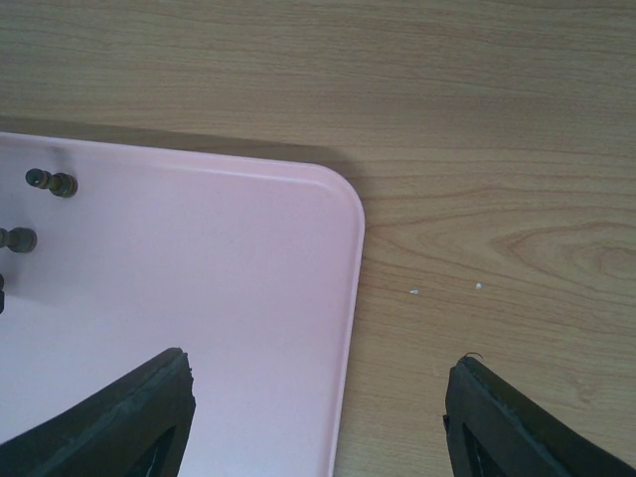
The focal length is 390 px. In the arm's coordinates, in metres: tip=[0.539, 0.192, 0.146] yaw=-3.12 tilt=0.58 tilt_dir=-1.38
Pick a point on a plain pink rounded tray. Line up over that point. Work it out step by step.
Plain pink rounded tray: at (222, 257)
Going straight down, the gripper lands at: (347, 325)
Error right in the picture ≈ -0.075 m
Error up in the picture ≈ 0.038 m
Picture right, in the arm's axes = (cos(yaw), sin(yaw)) = (cos(-3.12), sin(-3.12)) = (-1.000, -0.022)
Picture up, in the arm's axes = (-sin(yaw), cos(yaw)) = (0.022, -1.000)
Move = error right × picture right + error up × picture up = -0.075 × (-1.000, -0.022) + 0.038 × (0.022, -1.000) = (0.076, -0.036) m
New position = tip + move = (0.539, 0.192) + (0.076, -0.036) = (0.615, 0.156) m
Length of the move = √(0.076² + (-0.036)²) = 0.084 m
Lined up before moving (within 0.02 m)? 0.084 ≥ 0.02, so no
